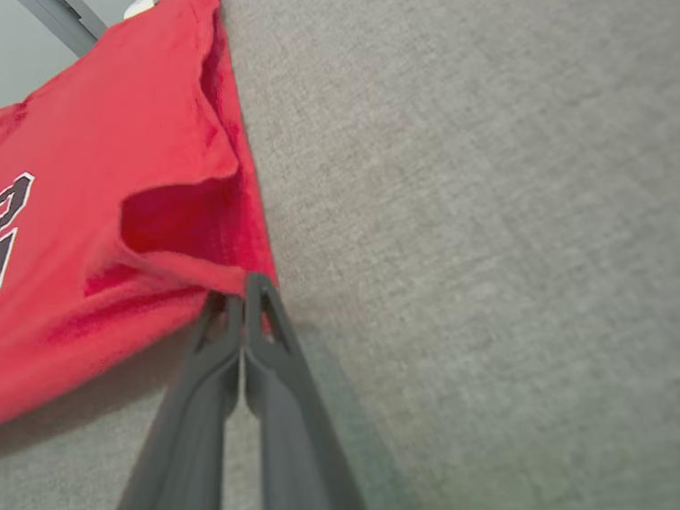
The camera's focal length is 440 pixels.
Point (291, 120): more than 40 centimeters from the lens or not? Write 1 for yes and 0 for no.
0

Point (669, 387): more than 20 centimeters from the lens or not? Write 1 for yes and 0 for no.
0

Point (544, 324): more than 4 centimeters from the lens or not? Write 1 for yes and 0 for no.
1

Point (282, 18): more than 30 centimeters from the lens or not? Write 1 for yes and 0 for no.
0

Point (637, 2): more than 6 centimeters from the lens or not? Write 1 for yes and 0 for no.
1

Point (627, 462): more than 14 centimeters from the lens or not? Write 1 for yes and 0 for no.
0

